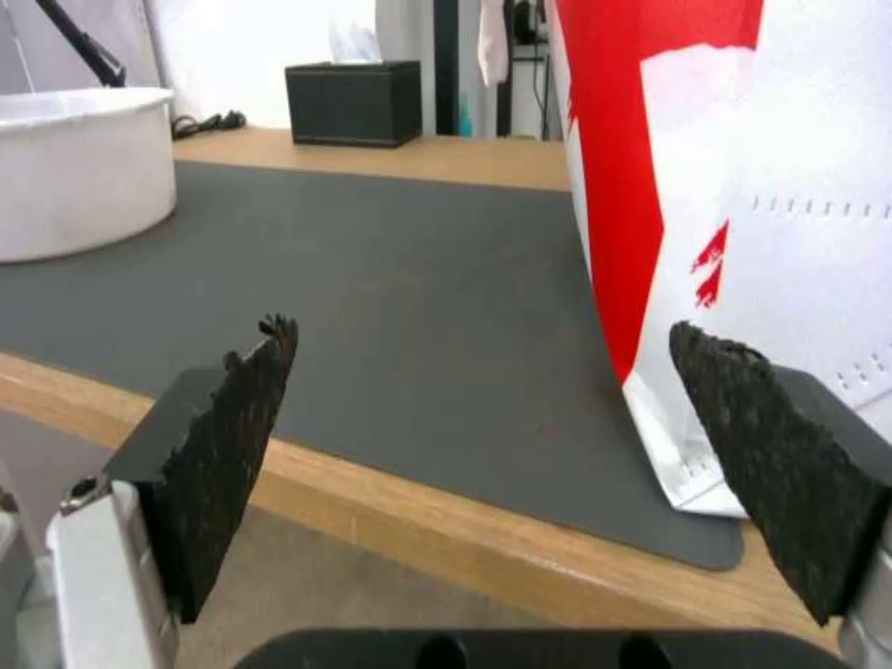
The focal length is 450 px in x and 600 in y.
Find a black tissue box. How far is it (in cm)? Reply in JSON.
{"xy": [358, 105], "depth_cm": 73.7}
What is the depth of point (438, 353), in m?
0.29
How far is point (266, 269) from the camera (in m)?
0.39
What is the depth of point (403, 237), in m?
0.44
